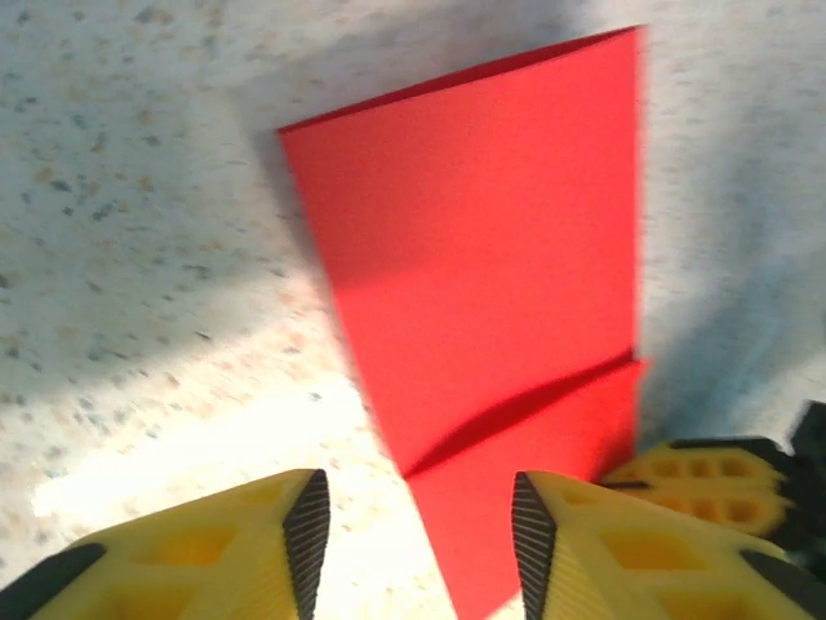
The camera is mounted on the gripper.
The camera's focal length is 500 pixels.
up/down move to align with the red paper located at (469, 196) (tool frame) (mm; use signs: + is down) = -40
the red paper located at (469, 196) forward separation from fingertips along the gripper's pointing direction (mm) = 61
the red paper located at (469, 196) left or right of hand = right
